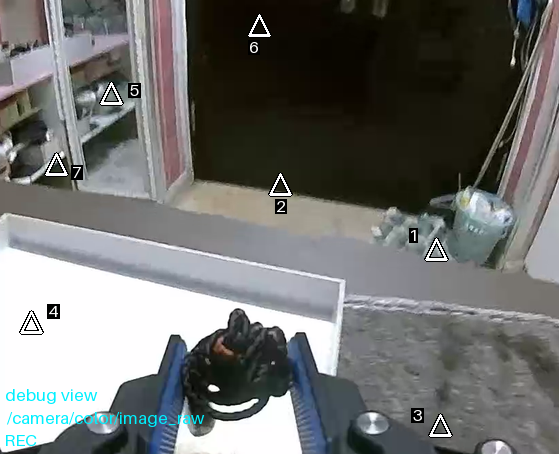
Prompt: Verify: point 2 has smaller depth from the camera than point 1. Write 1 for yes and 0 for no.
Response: 0

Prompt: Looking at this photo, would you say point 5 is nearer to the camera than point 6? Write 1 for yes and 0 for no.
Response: 0

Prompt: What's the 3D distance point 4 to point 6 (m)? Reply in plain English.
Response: Point 6 lies at a distance from point 4 of about 1.57 m.

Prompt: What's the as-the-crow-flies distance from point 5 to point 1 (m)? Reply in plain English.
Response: The direct distance between point 5 and point 1 works out to 1.77 m.

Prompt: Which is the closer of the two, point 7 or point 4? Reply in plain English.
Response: In this photo, of point 7 and point 4, the one closer to the camera is point 4.

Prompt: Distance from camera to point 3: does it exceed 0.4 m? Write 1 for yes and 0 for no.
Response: 0

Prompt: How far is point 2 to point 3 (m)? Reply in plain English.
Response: The actual distance between point 2 and point 3 is close to 1.76 m.

